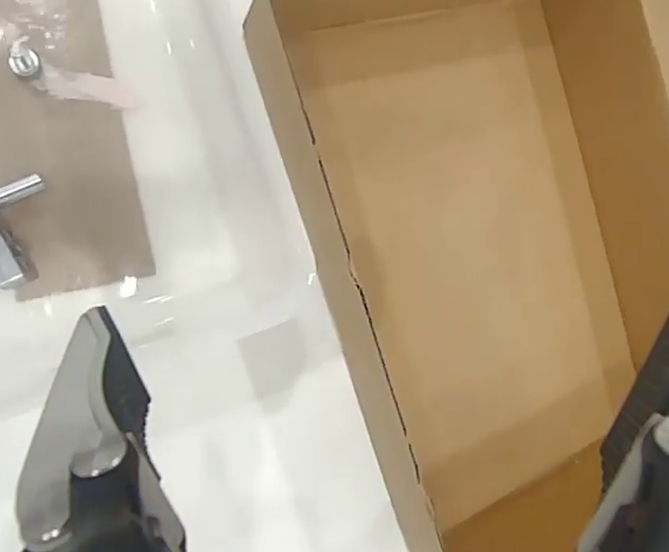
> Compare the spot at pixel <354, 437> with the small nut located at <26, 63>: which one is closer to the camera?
the small nut located at <26, 63>
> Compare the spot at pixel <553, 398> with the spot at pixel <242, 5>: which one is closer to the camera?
the spot at pixel <242, 5>
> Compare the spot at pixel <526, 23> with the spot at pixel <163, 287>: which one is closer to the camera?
the spot at pixel <163, 287>
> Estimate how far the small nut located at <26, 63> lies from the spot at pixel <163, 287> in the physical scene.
about 121 mm
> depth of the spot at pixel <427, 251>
about 320 mm
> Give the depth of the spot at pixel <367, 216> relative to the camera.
about 306 mm
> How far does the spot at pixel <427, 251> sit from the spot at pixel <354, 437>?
about 118 mm
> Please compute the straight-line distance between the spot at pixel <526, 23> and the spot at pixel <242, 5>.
about 184 mm
